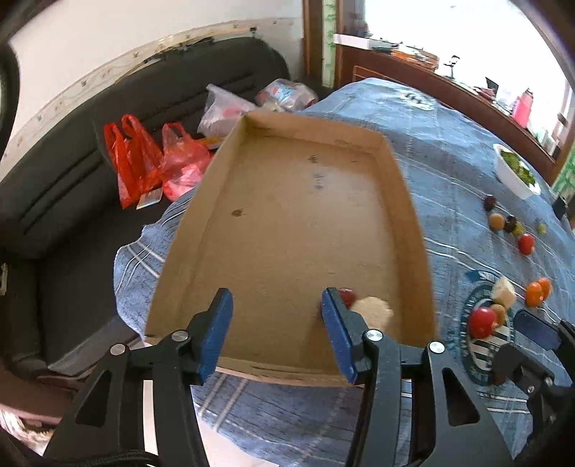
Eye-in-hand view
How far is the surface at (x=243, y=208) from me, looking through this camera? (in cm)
around 22.3 centimeters
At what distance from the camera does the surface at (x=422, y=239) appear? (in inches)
around 6.8 inches
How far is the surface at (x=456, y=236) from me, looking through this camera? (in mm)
around 210 millimeters
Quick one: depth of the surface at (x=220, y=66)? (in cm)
around 81.7 centimeters
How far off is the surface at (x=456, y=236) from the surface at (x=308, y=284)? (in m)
around 0.203 meters
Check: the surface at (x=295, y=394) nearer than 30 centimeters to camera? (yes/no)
yes
